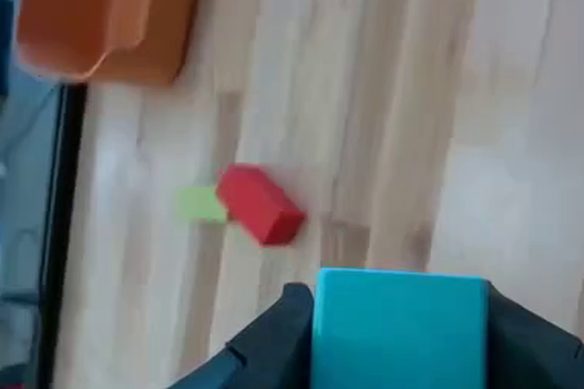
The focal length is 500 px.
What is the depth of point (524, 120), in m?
0.278
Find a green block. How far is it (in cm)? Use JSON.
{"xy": [198, 202], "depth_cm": 40.1}
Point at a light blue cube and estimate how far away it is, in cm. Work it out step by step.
Location: (399, 322)
Edges: (312, 360), (485, 370)
Apparent span = √((485 - 312)² + (370 - 360)²) = 173 px
Real span ≈ 2.9 cm
Depth = focal length · real span / apparent span = 500 · 2.9 / 173 = 8.4 cm
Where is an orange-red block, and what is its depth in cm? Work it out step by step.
Location: (262, 209)
Edges: (225, 171), (292, 238)
Apparent span = √((292 - 225)² + (238 - 171)²) = 95 px
Real span ≈ 7.1 cm
Depth = focal length · real span / apparent span = 500 · 7.1 / 95 = 37.4 cm
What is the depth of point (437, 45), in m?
0.306
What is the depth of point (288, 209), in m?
0.348
